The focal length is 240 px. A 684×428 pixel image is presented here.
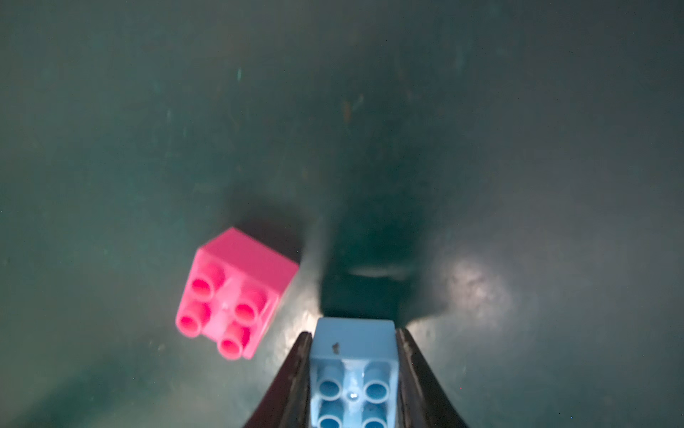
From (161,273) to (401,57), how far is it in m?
0.130

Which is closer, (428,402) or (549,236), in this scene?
(428,402)

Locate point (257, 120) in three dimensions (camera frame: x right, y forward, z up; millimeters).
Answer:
(-31, 86, 30)

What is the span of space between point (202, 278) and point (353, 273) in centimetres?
5.5

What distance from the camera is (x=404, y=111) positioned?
0.079 metres

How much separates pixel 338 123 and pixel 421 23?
0.119 feet

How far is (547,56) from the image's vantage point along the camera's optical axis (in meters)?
0.070

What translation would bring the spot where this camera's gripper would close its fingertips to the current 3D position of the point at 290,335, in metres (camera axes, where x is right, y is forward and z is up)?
(-0.025, 0.015, -0.003)

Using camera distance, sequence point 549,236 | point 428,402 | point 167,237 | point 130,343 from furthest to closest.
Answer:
point 130,343
point 167,237
point 549,236
point 428,402

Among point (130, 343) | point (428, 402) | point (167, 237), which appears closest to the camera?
point (428, 402)

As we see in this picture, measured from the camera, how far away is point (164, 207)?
0.101 metres

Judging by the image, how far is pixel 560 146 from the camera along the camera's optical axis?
76mm

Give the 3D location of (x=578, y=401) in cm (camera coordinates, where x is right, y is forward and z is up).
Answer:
(9.7, 10.0, -7.4)

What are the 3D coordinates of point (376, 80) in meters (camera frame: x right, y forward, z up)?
(0.011, 0.077, 0.039)

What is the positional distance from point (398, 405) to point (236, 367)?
0.272 feet

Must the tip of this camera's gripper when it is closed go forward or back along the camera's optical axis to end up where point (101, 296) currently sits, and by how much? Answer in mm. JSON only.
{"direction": "forward", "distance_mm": 25}

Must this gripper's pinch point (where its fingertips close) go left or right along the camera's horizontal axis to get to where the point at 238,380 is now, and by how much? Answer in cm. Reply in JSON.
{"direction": "left", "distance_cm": 5.5}

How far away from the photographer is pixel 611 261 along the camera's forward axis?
0.083m

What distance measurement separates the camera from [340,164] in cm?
8.6

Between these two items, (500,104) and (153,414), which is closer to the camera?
(500,104)

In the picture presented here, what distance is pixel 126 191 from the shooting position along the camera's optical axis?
3.99 inches

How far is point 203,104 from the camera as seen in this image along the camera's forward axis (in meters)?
0.087

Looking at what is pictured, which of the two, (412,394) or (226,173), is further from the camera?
(226,173)

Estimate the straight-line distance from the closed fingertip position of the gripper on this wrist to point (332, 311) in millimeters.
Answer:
15

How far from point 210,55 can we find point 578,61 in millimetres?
115

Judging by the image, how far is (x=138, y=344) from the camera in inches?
4.95

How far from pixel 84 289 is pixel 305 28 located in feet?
0.510
